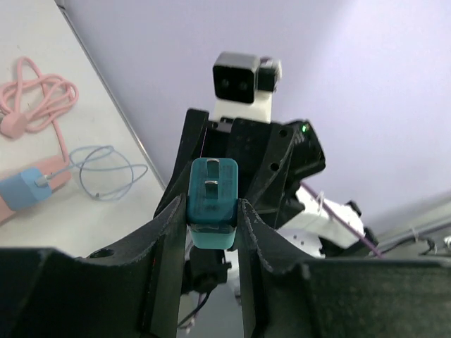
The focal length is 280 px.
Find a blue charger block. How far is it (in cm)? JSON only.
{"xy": [21, 193], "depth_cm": 33.0}
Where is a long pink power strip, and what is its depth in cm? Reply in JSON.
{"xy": [16, 123], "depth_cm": 40.1}
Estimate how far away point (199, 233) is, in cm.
14.8
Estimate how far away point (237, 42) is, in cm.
72.2
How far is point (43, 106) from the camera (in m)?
0.472
